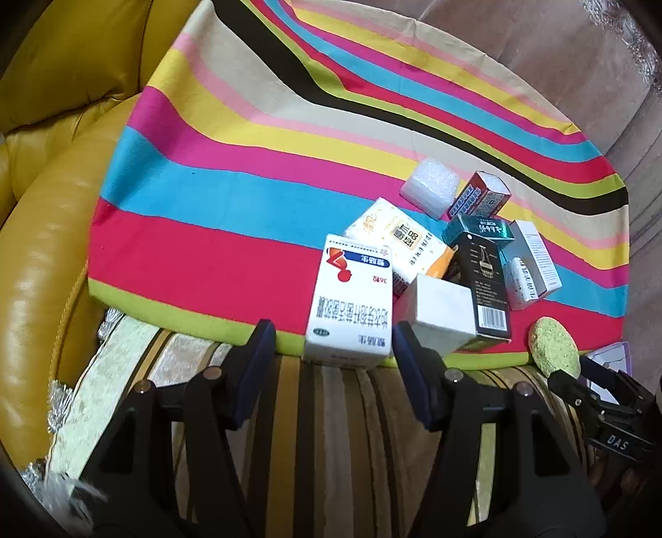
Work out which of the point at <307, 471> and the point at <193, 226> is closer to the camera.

point at <307, 471>

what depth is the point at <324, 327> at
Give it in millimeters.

117

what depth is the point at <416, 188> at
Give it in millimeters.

215

